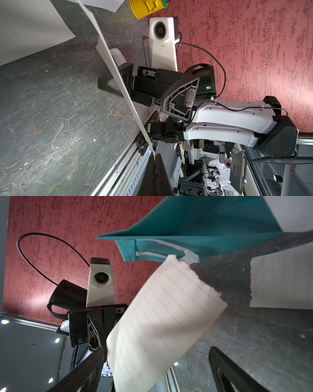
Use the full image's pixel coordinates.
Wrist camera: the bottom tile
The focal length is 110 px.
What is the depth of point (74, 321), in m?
0.179
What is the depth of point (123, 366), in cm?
11.4
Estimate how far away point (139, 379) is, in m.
0.102
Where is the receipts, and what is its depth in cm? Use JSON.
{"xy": [166, 318], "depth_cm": 9.5}
